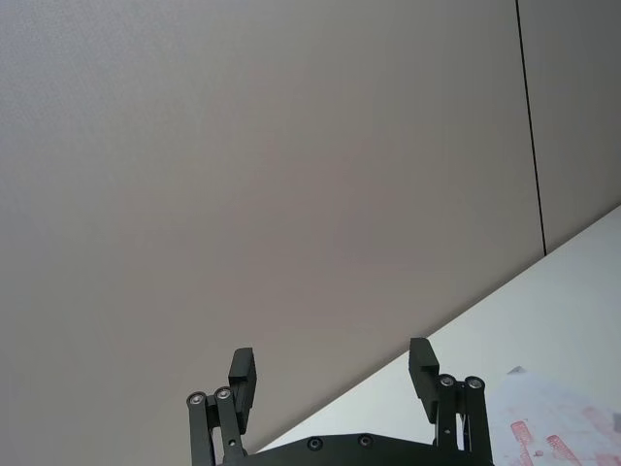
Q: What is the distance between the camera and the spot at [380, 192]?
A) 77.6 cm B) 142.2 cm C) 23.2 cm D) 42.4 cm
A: D)
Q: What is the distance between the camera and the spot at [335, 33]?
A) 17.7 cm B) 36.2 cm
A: B)
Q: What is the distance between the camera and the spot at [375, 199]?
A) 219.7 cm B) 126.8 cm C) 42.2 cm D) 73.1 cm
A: C)
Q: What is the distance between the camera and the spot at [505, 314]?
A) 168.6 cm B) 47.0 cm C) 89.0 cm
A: B)
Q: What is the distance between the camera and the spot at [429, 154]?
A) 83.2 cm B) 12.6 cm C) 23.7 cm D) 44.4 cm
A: D)
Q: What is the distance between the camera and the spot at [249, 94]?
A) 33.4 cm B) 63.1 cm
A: A)
